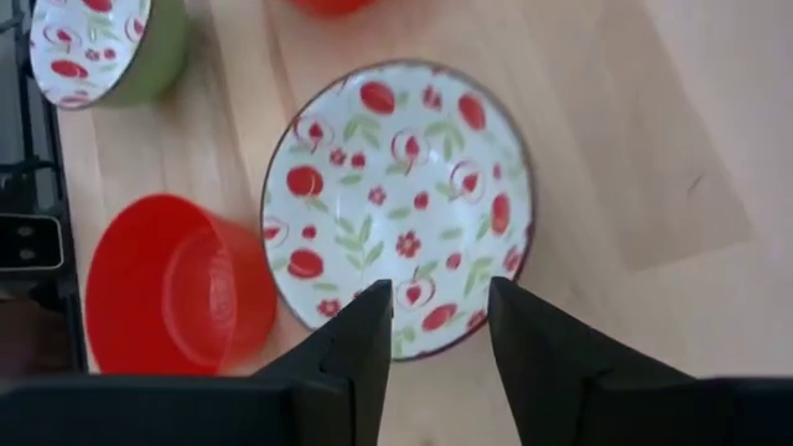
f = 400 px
Along where the gripper points, the separation between its tips and the red mini bowl seen at 182,296 is 13.5 centimeters.
The gripper, to aim squarely at the patterned bowl seen at 108,43, must move in the image up.
Relative to where the gripper currently aims, the red mini bowl seen at 182,296 lies 15.5 centimeters to the left and 8.2 centimeters down.
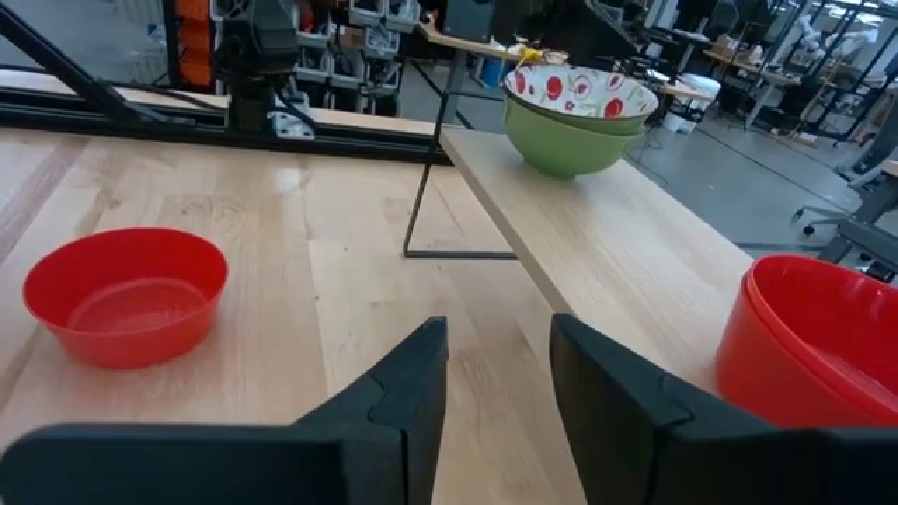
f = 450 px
Along where the gripper points, the separation between its tips and the patterned bowl seen at 591,98 is 31.5 centimeters.
The gripper, to aim squarely at the patterned bowl seen at 591,98, must move in the image up.
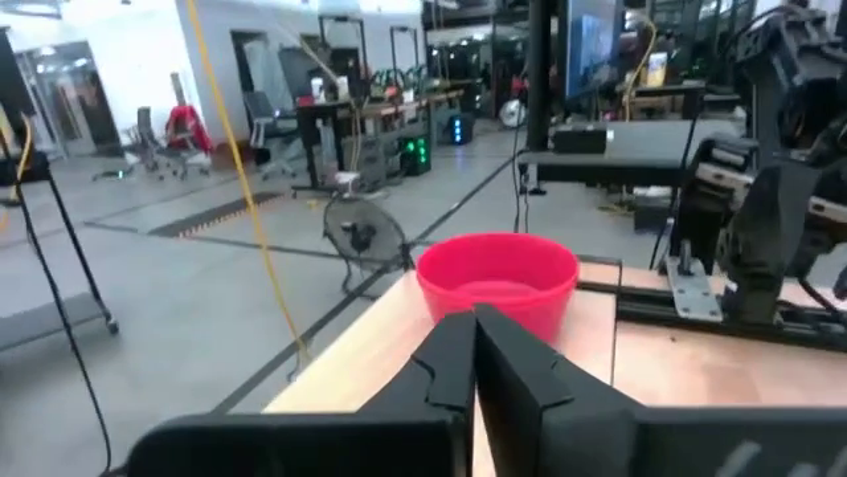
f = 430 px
Along where the gripper points, the separation between its tips and the red mini bowl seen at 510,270 is 23.4 centimeters.
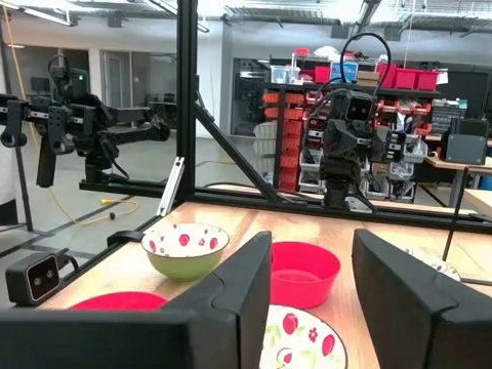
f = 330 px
Along where the gripper points, the separation between its tips and the red mini bowl seen at 303,262 is 33.1 centimeters.
